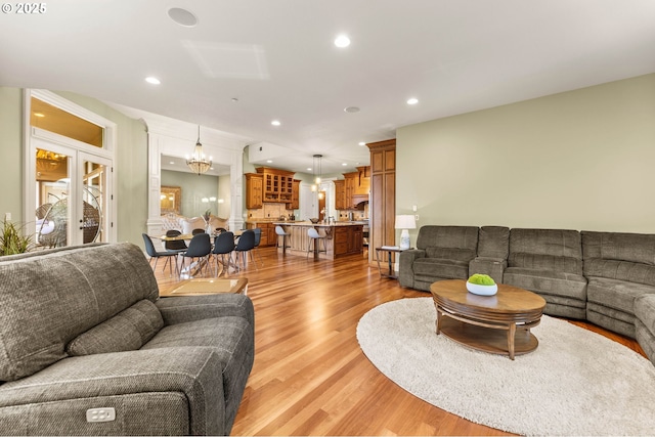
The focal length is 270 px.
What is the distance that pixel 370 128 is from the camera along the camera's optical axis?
5.25m

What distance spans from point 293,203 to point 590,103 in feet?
29.2

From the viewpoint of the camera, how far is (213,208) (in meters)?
11.4

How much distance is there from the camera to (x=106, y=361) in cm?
103

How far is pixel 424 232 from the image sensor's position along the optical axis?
466 cm

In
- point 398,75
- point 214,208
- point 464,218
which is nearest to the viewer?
point 398,75

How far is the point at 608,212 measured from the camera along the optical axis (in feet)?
11.6

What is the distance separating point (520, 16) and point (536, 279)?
2.75 m

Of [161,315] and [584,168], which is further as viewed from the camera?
[584,168]

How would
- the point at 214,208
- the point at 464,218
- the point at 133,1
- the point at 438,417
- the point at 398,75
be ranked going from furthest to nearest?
the point at 214,208 → the point at 464,218 → the point at 398,75 → the point at 133,1 → the point at 438,417

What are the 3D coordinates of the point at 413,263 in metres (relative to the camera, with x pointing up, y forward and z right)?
(-0.70, 4.24, 1.34)

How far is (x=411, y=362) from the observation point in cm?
218

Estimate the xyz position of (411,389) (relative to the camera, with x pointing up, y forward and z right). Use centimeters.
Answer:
(-118, 188, 58)

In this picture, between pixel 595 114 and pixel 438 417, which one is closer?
pixel 438 417

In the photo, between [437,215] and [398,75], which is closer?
[398,75]

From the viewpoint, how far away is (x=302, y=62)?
2990 mm

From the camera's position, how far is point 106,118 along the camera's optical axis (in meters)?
5.57

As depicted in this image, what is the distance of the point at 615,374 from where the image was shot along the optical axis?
78.8 inches

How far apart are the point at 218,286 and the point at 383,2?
2689 millimetres

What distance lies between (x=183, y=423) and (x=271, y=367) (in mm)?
1335

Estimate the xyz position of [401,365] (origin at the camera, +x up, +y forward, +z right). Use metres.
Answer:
(-1.16, 2.14, 0.58)

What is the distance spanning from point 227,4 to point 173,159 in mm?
7427

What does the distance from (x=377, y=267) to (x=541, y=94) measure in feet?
13.2
